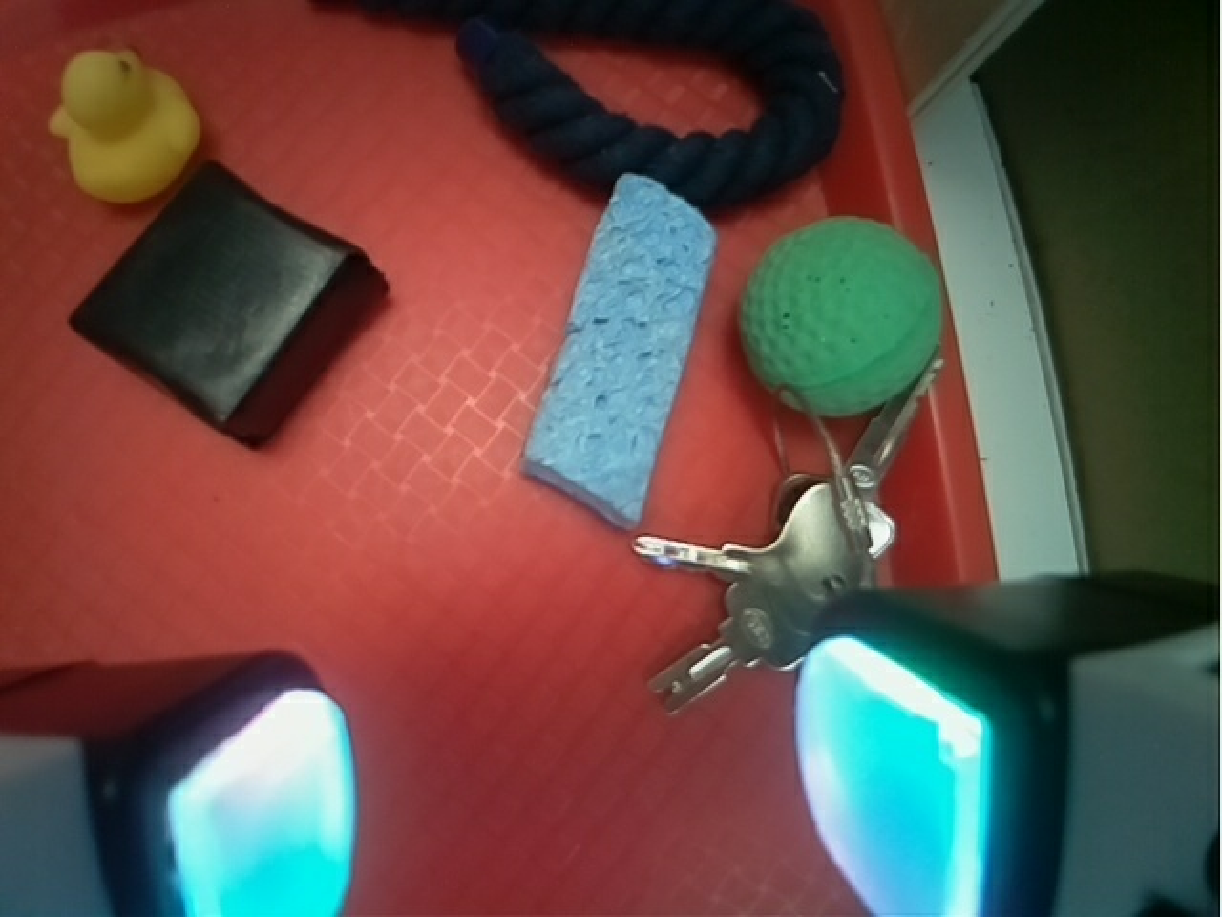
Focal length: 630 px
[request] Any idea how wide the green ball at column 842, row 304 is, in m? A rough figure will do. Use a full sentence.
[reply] In reality, the green ball at column 842, row 304 is 0.04 metres wide.
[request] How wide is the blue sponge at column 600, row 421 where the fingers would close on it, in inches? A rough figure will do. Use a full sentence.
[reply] The span of the blue sponge at column 600, row 421 from edge to edge is 1 inch.
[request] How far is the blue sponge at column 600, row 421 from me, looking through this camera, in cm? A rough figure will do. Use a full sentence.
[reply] The blue sponge at column 600, row 421 appears at a camera distance of 13 centimetres.
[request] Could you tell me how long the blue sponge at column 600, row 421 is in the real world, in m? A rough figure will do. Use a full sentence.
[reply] Taking its longest dimension, the blue sponge at column 600, row 421 measures about 0.07 metres.
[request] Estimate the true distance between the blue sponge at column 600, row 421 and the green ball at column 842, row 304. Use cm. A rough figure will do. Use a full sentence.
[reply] As the crow flies, the blue sponge at column 600, row 421 to the green ball at column 842, row 304 is 5 centimetres.
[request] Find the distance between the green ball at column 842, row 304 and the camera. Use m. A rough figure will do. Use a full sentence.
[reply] The camera is separated from the green ball at column 842, row 304 by 0.11 metres.
